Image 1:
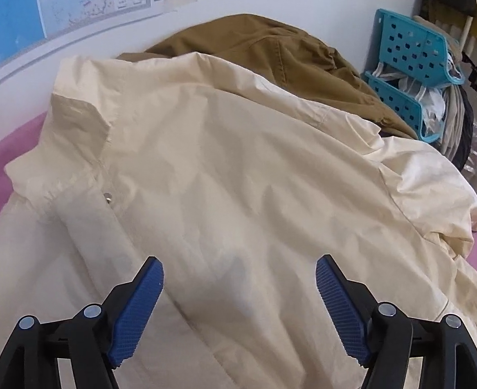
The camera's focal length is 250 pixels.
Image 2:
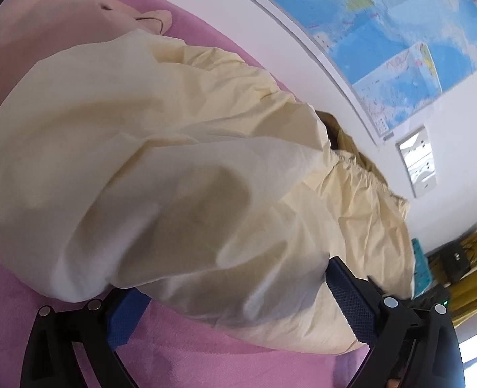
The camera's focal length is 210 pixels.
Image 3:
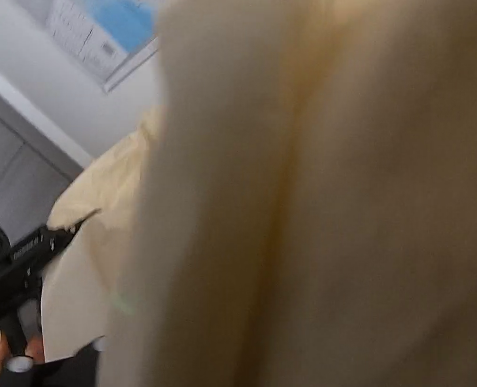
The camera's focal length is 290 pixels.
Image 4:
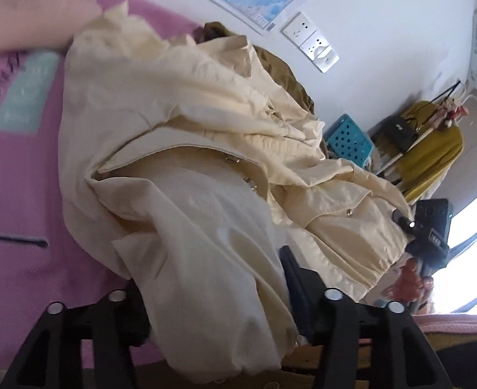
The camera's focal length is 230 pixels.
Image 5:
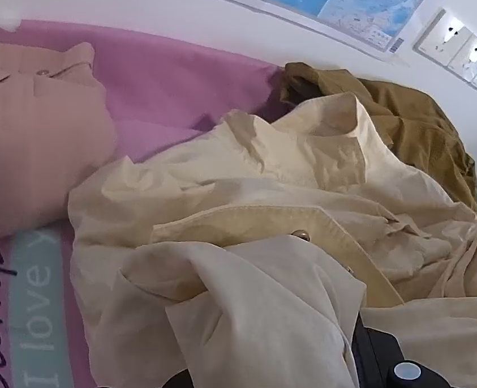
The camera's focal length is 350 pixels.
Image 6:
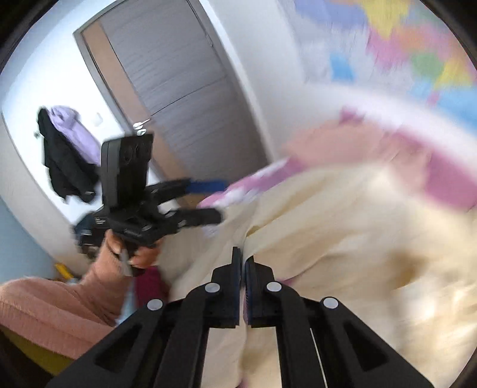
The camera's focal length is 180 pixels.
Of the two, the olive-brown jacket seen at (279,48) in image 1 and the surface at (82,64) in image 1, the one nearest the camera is the surface at (82,64) in image 1.
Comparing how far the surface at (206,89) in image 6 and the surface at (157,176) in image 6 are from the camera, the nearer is the surface at (206,89) in image 6.
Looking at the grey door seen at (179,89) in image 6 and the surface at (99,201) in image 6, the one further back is the surface at (99,201) in image 6.
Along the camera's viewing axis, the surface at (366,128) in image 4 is 44 in out.
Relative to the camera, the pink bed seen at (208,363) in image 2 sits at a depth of 4 in.
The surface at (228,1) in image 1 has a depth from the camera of 12 in.
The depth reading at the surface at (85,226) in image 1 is 7 in.
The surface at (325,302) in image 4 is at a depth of 3 in.
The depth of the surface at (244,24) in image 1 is 13 in.
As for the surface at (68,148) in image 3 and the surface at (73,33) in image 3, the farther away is the surface at (68,148) in image 3.
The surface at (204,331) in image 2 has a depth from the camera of 4 in.
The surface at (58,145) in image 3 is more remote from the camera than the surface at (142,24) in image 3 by 27 in.
